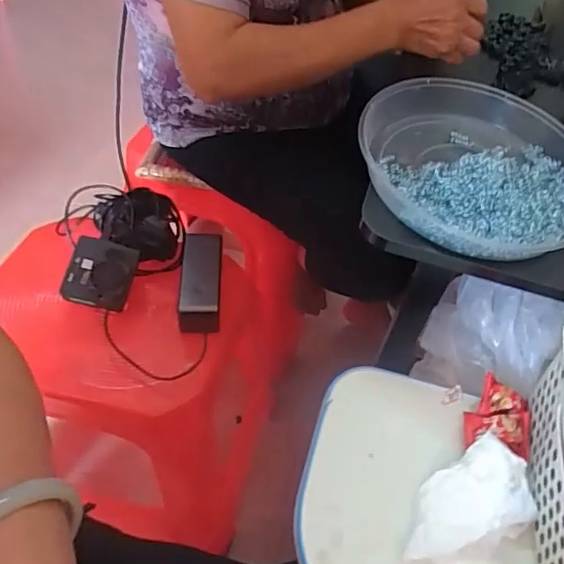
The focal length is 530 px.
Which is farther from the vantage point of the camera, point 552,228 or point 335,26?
point 335,26

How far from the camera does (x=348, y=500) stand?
420 millimetres

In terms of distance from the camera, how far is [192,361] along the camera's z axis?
2.248 ft

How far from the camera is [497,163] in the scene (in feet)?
1.489

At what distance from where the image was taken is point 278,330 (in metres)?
1.063

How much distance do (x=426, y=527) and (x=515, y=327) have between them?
0.202 m

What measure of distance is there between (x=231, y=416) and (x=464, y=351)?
65.6 cm

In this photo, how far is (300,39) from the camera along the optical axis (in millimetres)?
565

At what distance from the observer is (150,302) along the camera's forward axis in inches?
29.20

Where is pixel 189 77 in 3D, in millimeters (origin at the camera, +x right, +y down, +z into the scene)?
(-96, -222, 579)

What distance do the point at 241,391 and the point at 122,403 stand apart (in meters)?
0.438

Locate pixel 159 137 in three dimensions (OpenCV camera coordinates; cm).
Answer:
(-18.1, -22.5, 83.5)

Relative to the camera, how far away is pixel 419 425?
1.493 ft

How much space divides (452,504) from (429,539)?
31 mm

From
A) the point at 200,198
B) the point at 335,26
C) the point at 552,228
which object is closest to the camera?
the point at 552,228

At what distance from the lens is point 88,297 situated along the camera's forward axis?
2.307ft

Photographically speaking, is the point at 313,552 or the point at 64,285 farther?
the point at 64,285

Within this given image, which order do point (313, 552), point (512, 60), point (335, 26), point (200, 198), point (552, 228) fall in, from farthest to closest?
point (200, 198), point (512, 60), point (335, 26), point (552, 228), point (313, 552)

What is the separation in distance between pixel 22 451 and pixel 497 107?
1.732ft

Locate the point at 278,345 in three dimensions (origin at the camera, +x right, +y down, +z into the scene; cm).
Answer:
(0.2, 12.4, 107.9)

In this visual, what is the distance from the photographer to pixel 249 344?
41.60 inches

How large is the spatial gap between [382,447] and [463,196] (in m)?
0.226

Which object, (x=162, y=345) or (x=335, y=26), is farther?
(x=162, y=345)
